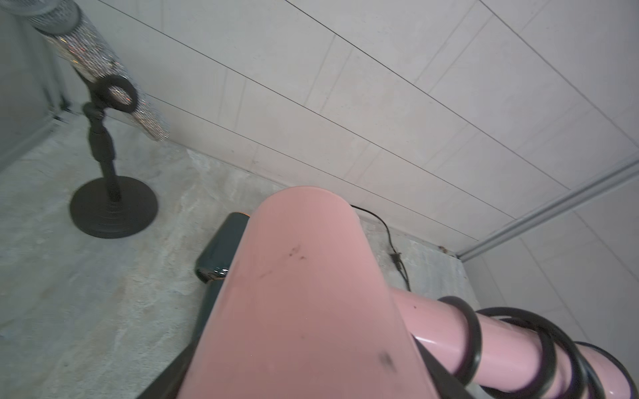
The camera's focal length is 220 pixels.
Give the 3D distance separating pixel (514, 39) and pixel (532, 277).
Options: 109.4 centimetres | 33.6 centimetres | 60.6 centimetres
60.6 centimetres
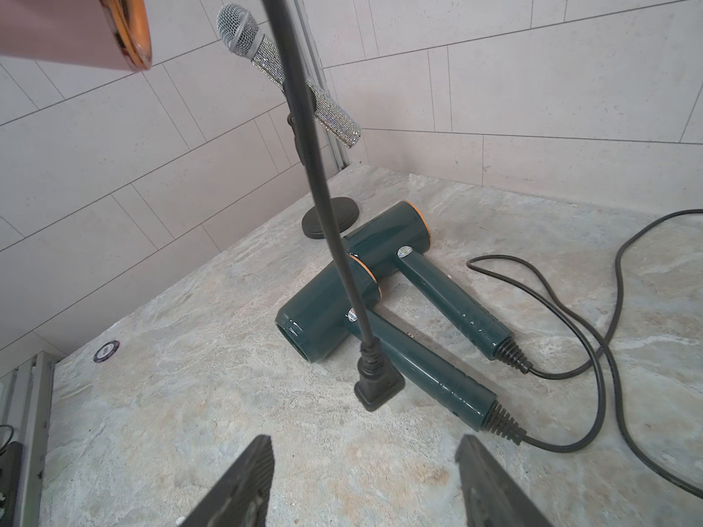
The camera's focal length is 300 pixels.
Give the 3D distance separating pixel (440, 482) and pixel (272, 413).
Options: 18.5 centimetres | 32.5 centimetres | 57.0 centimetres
18.5 centimetres
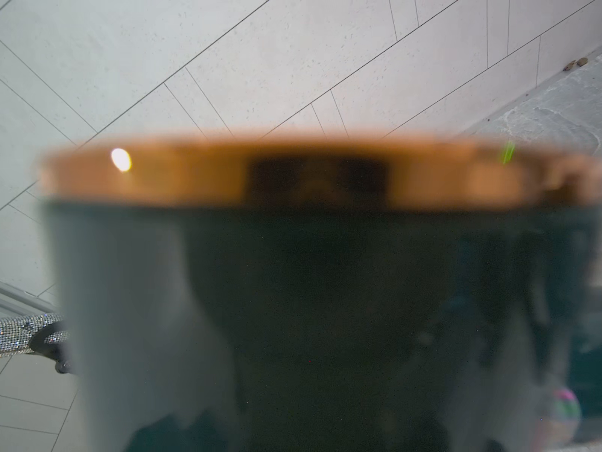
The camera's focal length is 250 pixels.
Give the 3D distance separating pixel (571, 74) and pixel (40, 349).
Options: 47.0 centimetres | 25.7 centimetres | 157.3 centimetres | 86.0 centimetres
86.0 centimetres
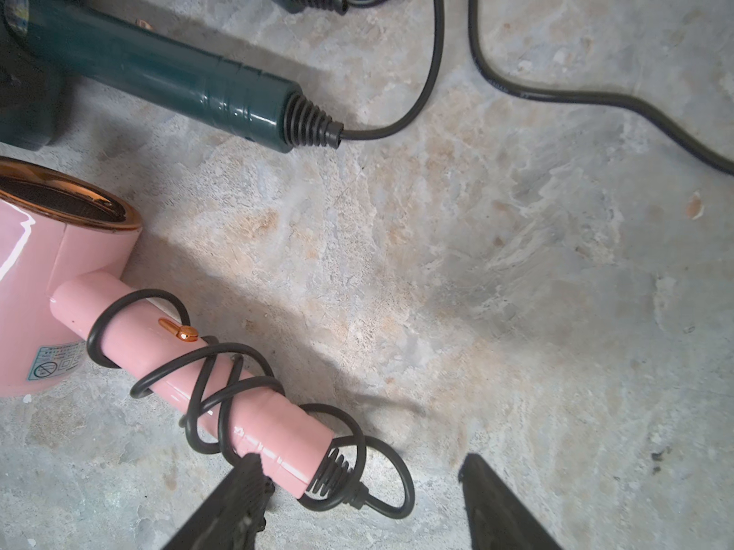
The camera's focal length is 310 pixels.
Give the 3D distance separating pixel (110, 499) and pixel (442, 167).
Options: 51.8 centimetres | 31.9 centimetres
31.9 centimetres
